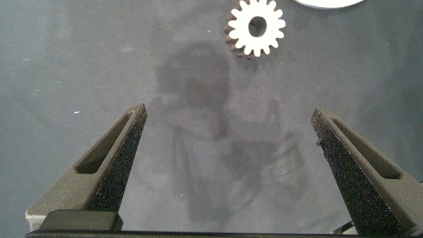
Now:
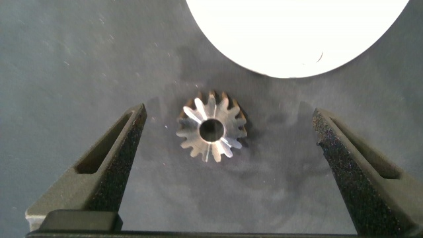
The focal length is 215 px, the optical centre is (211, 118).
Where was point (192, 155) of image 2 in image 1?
[237, 45]
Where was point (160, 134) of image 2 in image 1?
[202, 36]
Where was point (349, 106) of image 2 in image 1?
[351, 43]
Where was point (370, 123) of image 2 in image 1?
[363, 60]
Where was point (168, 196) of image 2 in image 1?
[195, 99]
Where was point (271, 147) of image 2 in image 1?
[289, 66]
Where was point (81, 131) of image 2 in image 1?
[131, 19]
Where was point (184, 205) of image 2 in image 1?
[206, 111]
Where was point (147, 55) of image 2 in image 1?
out of view
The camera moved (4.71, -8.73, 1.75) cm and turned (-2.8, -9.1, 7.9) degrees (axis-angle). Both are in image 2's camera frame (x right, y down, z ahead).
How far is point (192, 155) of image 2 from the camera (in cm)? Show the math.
Match in image 1: (237, 45)
Lens distortion: small
With the camera's turn undone = (237, 45) rotated by (2.8, 9.1, -7.9) degrees = (262, 25)
Parallax in y = 25 - 155 = -130 px
Pixels from centre = 25 - 118 = -93 px
Depth = (focal length × move down - pixels from centre × move ahead) / parallax = (215 × (-8.73) - (-93) × 1.75) / (-130) = (-1876.95 - (-162.75)) / (-130) = -1714.2 / (-130) = 13.2 cm
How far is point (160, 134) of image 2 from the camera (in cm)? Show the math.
Match in image 1: (202, 36)
Lens distortion: small
With the camera's turn undone = (202, 36) rotated by (2.8, 9.1, -7.9) degrees = (224, 23)
Parallax in y = 23 - 134 = -111 px
Pixels from centre = 23 - 118 = -95 px
Depth = (focal length × move down - pixels from centre × move ahead) / parallax = (215 × (-8.73) - (-95) × 1.75) / (-111) = (-1876.95 - (-166.25)) / (-111) = -1710.7 / (-111) = 15.4 cm
